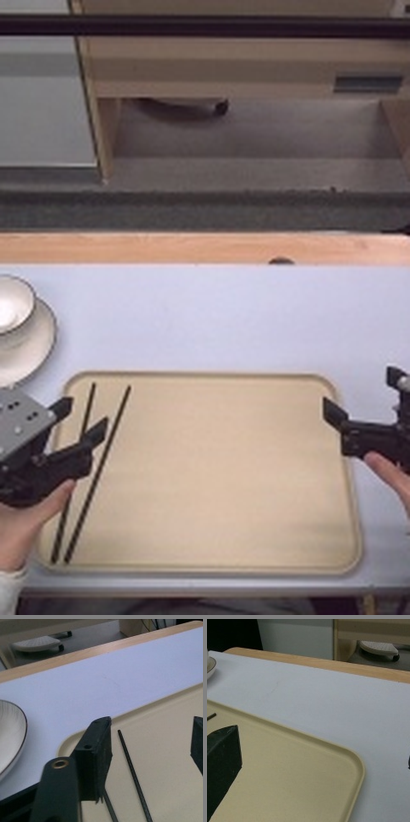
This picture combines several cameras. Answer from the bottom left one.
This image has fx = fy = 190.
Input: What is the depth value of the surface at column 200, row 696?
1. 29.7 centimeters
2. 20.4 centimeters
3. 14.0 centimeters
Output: 1
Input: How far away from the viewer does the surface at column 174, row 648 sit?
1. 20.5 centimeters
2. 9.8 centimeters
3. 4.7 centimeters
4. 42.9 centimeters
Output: 4
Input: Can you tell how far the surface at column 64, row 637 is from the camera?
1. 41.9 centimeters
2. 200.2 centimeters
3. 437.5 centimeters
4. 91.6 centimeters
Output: 2
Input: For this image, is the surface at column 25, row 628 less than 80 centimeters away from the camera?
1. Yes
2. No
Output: 2
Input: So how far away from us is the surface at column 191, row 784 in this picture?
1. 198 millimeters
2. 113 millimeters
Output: 1
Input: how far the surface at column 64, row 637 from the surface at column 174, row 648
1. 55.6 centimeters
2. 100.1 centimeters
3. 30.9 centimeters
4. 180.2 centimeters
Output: 4
